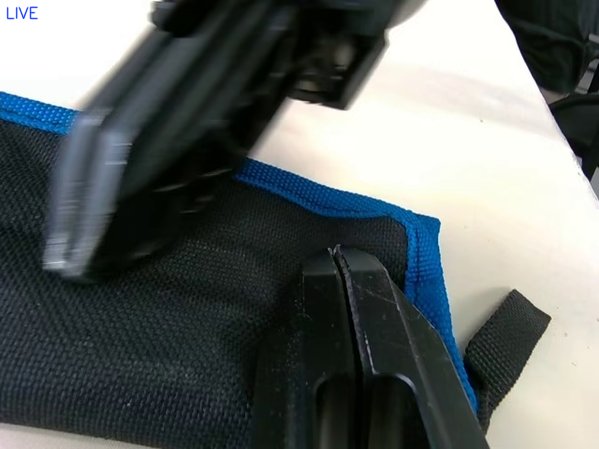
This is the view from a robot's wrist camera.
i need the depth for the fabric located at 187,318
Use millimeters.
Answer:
About 77 mm
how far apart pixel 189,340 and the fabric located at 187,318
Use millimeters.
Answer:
About 5 mm
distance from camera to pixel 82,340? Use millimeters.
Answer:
About 70 mm
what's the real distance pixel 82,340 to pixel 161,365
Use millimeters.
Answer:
About 16 mm
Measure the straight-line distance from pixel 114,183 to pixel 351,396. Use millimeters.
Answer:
About 56 mm
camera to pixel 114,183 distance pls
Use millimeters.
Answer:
About 69 mm
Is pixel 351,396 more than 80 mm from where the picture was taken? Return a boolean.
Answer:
False
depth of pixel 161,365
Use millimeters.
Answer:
About 70 mm
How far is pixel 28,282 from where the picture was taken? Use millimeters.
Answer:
About 74 mm
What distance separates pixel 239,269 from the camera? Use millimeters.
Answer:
About 88 mm
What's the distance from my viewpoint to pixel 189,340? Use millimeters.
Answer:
About 74 mm
